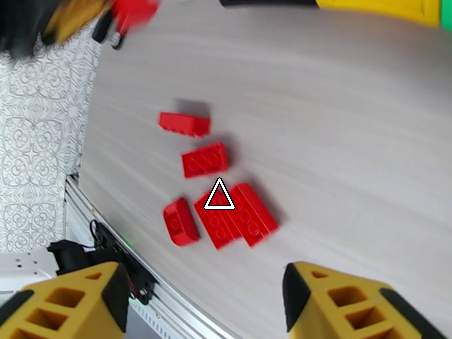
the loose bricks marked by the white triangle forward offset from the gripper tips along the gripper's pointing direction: 19.6 cm
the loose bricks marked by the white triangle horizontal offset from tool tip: 0.7 cm right
